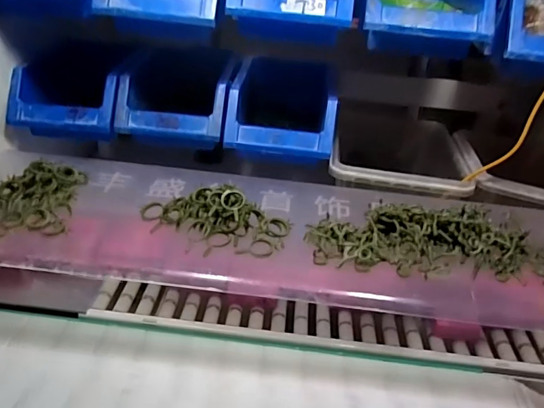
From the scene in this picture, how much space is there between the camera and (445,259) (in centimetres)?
41.4

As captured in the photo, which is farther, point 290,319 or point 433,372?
point 290,319

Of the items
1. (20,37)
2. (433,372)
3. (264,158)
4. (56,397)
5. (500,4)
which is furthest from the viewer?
(264,158)

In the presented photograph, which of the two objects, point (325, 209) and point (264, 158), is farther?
point (264, 158)

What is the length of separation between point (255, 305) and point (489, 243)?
238 mm

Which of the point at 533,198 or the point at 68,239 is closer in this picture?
the point at 68,239

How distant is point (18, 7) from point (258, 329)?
0.433 metres

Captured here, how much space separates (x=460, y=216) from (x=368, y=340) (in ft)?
0.504

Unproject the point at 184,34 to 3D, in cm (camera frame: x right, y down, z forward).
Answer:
(-11.5, -22.2, 60.3)

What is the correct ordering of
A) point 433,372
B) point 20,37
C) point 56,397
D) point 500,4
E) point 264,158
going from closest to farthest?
point 56,397 → point 433,372 → point 500,4 → point 20,37 → point 264,158

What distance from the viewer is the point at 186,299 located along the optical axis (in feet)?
1.616

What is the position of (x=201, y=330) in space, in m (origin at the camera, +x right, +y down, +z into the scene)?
(-0.069, 0.124, 0.452)

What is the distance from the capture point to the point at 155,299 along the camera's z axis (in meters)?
0.490

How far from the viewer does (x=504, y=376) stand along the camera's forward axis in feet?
1.405

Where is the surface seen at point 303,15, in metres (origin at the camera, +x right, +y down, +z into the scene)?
(0.030, -0.180, 0.440)

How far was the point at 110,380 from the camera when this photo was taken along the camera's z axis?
1.275 ft

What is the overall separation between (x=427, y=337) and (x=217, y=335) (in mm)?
214

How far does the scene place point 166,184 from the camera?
0.485 metres

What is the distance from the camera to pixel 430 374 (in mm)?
414

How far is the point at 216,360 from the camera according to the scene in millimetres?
416

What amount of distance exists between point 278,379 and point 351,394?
64 millimetres

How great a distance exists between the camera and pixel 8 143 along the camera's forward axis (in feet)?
1.796

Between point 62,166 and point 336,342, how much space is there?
1.048 ft
